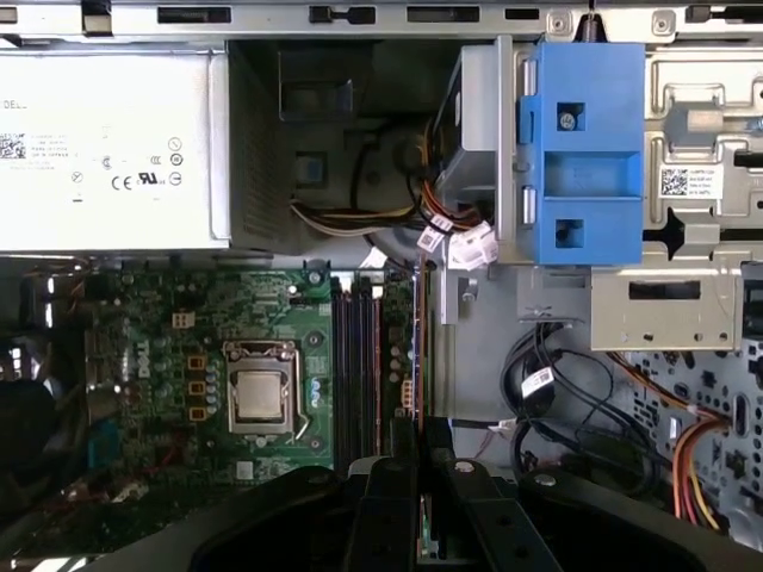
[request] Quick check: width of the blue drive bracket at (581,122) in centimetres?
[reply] 4.4
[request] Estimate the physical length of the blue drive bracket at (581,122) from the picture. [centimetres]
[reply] 8.2
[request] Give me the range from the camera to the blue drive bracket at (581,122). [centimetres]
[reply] 17.6
